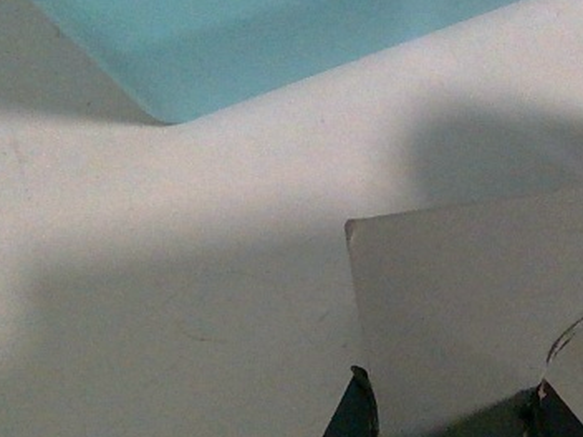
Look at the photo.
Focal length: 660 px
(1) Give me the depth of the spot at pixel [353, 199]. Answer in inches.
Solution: 7.7in.
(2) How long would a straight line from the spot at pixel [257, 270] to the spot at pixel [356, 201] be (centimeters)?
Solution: 3.5cm.
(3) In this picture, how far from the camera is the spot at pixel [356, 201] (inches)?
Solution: 7.7in.
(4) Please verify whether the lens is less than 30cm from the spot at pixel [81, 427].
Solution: Yes.
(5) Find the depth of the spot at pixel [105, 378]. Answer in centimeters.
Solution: 18.8cm.
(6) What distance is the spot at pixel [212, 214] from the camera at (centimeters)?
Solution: 19.8cm.
